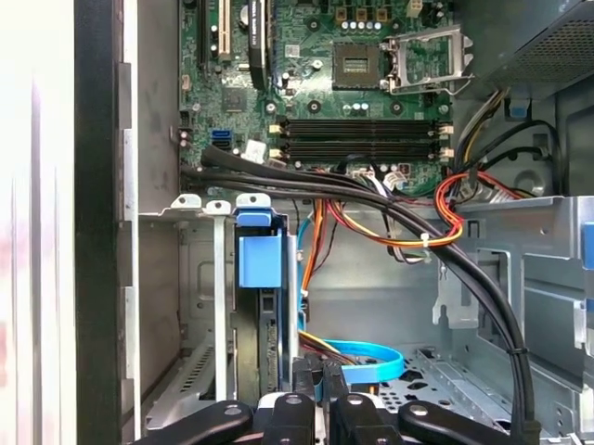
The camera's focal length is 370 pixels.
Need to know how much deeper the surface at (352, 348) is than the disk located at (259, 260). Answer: 4.3 cm
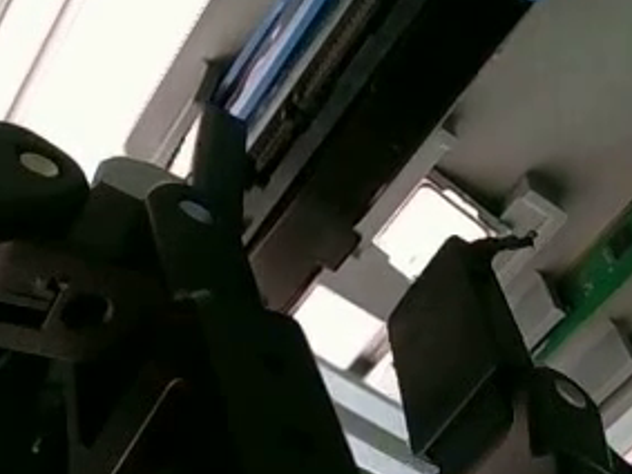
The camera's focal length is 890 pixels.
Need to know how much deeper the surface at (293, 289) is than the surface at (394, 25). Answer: 2.0 cm
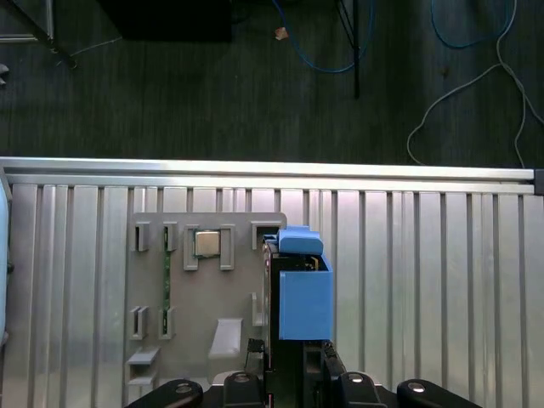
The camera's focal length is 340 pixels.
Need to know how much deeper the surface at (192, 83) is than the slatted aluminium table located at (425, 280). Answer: 80.3 cm
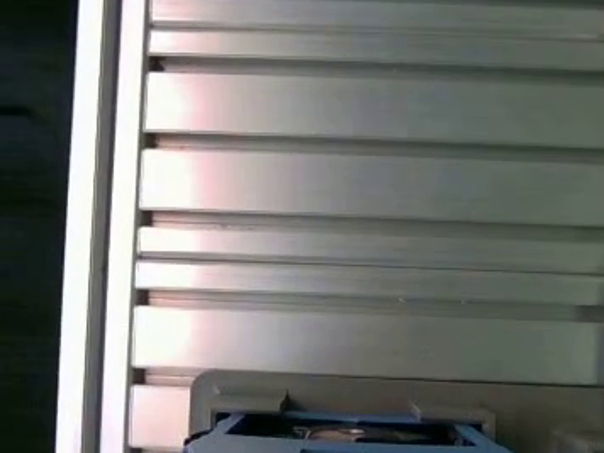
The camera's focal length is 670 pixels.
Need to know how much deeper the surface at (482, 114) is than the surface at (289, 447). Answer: 13.3 cm
